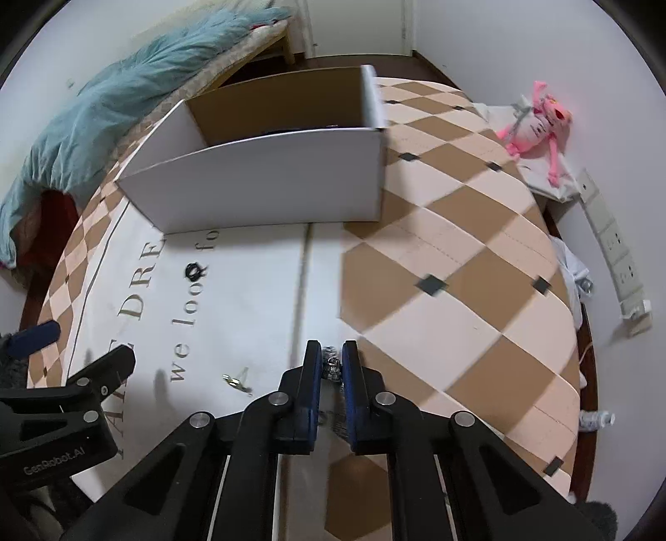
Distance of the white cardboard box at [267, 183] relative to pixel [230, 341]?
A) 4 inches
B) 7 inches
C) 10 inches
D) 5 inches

A

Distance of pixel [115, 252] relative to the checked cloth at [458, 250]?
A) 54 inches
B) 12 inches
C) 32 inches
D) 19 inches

B

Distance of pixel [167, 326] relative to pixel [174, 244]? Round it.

3 inches

